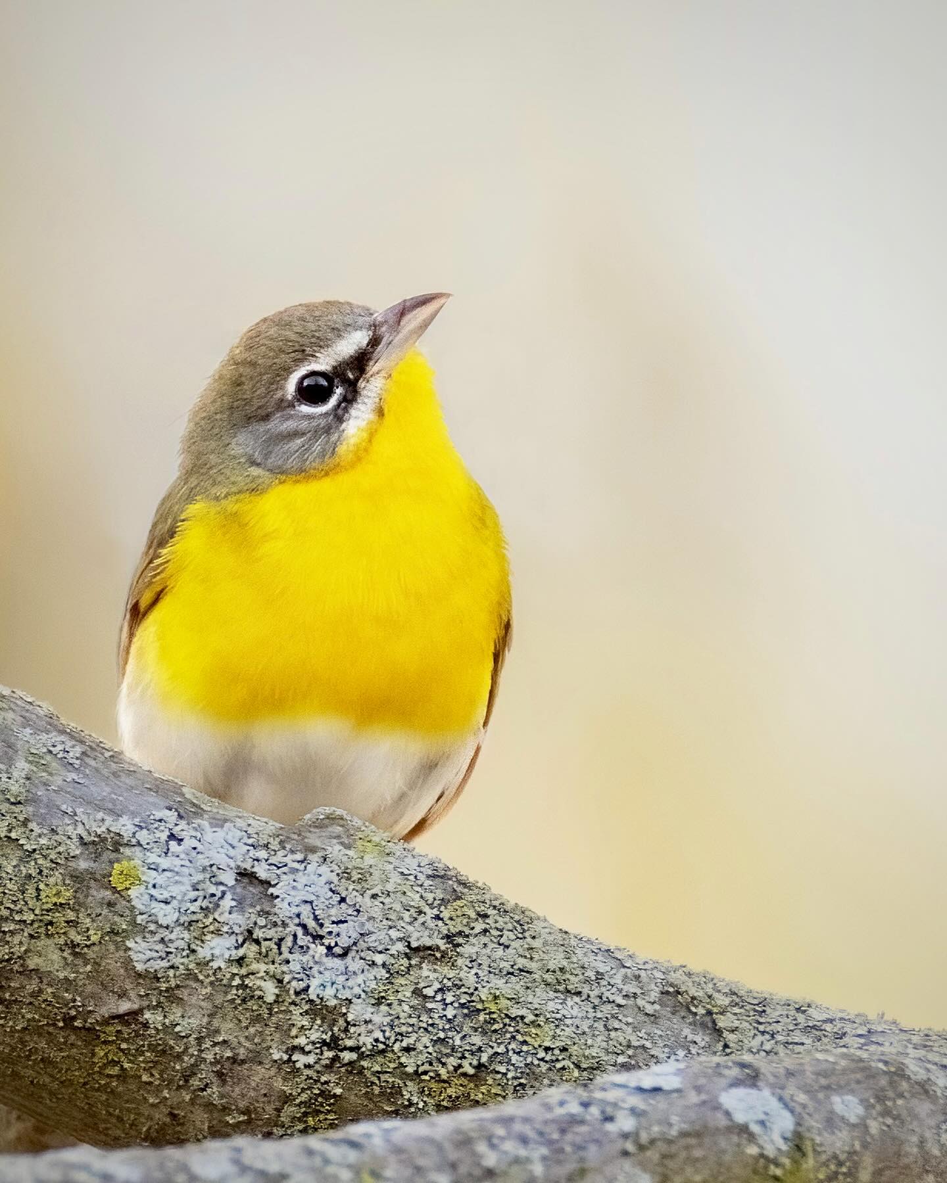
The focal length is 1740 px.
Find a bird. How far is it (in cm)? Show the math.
Location: (321, 581)
Endpoints: (292, 822), (335, 301)
Span in the image = √((335 - 292)² + (822 - 301)²) = 523 px
Physical span ≈ 8.8 cm
Distance = focal length × physical span / span in the image = 1740 × 8.8 / 523 = 29.3 cm
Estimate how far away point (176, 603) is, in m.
0.289
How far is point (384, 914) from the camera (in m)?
0.218
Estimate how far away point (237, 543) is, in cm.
28.9
